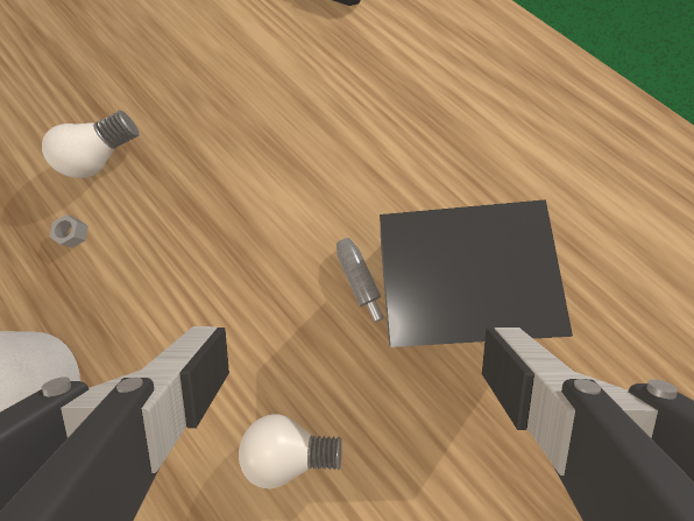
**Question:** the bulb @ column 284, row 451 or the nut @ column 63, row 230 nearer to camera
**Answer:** The bulb, I think.

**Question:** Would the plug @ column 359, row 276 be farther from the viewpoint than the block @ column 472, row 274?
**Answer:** Yes

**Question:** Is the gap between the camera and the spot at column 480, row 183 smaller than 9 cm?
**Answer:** No

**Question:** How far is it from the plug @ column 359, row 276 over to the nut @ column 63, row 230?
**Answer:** Roughly 18.4 cm in a straight line.

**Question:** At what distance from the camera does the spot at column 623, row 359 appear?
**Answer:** It's about 17.5 cm away.

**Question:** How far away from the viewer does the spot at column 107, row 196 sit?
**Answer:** Depth: 22.4 cm.

